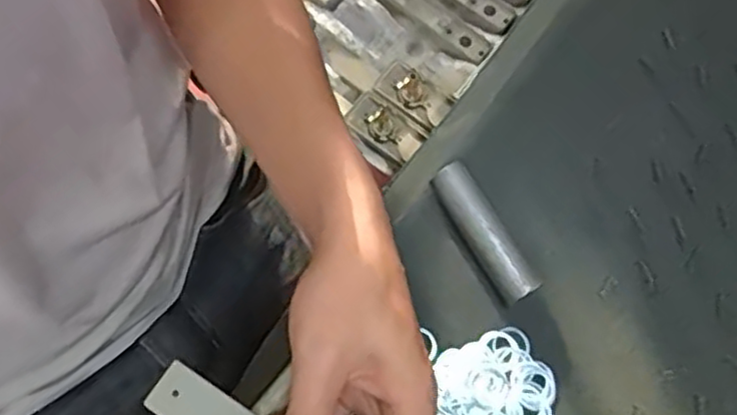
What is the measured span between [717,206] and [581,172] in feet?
0.311

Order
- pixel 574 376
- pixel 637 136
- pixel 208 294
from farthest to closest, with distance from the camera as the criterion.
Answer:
pixel 208 294, pixel 637 136, pixel 574 376

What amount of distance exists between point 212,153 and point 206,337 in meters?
0.149

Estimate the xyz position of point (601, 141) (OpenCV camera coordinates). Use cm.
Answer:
(15.7, -4.4, 47.1)

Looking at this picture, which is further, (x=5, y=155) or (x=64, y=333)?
(x=64, y=333)

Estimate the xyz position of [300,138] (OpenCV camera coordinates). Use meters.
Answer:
(-0.037, -0.038, 0.387)

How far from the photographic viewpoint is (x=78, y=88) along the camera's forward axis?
369 millimetres

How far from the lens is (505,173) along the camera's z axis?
1.505 ft

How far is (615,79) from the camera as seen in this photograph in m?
0.494

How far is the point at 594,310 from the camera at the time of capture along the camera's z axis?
17.33 inches

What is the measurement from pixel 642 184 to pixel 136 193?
33.1 centimetres

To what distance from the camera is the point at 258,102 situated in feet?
1.346

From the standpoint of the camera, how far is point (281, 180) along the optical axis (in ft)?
1.311

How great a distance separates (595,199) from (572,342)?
96mm

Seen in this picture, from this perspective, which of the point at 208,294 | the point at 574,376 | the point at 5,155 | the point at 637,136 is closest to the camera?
the point at 5,155

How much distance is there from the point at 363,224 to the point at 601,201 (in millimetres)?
190

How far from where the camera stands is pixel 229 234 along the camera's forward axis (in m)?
0.546

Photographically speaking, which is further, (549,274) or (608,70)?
(608,70)

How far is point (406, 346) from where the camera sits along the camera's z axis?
0.338m

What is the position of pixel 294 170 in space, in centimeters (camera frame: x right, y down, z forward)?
(-4.1, -2.0, 38.6)

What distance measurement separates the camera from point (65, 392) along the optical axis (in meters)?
0.505

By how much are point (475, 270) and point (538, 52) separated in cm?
16.3

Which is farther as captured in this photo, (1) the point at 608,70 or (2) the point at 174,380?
(1) the point at 608,70
